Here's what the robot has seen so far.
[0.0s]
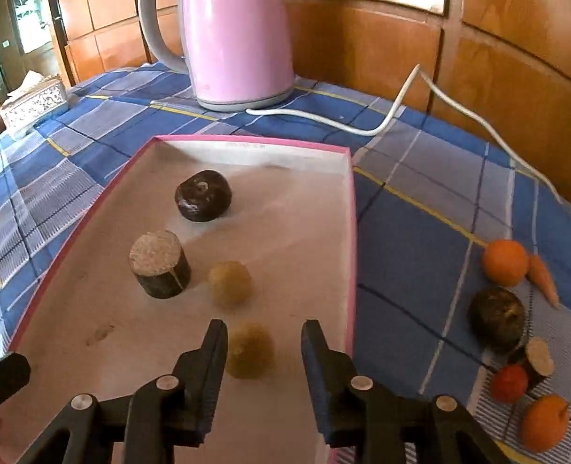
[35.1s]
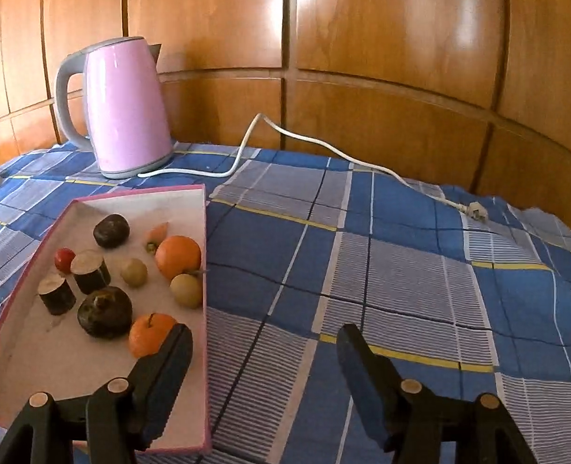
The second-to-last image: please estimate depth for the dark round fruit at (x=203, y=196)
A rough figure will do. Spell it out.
Twenty centimetres.
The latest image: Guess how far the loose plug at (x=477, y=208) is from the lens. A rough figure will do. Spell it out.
Thirty-six centimetres.
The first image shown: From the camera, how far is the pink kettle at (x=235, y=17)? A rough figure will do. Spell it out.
Twenty-six centimetres.
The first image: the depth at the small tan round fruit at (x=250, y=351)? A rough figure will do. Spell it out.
Twelve centimetres.
